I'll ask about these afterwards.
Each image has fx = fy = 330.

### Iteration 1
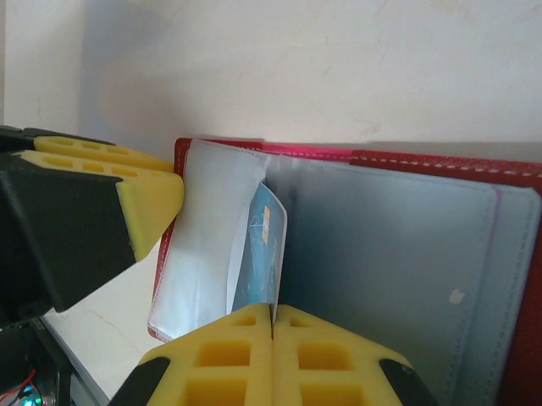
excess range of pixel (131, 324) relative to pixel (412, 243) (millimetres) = 120
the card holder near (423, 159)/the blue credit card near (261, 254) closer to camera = card holder
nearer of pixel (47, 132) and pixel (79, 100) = pixel (47, 132)
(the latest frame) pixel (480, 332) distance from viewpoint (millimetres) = 81

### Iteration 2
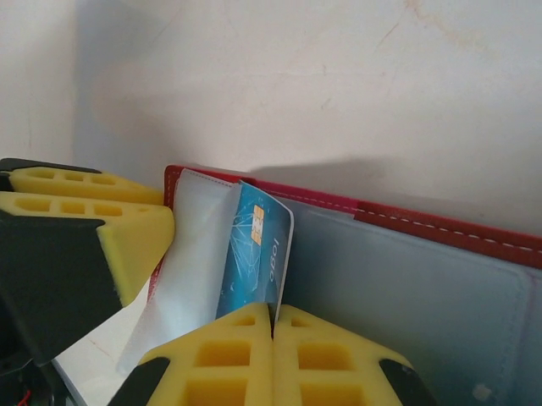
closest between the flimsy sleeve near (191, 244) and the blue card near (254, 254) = blue card
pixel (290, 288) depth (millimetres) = 108
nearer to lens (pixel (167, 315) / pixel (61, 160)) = pixel (167, 315)
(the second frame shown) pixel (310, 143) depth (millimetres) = 106
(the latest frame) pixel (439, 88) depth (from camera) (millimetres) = 80
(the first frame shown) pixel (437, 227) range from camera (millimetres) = 87
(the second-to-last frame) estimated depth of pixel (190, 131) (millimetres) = 167
